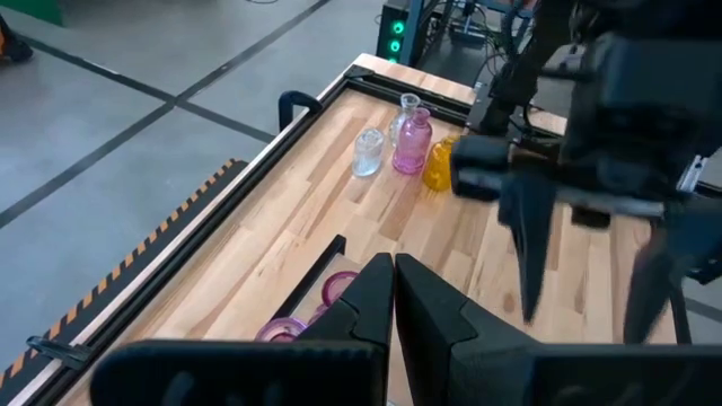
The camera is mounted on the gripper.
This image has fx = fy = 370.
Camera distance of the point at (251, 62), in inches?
Its depth is about 102.9 inches.
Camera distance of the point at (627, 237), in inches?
Its depth is about 26.7 inches.
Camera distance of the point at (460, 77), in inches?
Its depth is about 96.7 inches.
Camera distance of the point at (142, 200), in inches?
Its depth is about 66.8 inches.
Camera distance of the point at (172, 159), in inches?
Its depth is about 74.5 inches.
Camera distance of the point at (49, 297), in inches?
Its depth is about 53.3 inches.
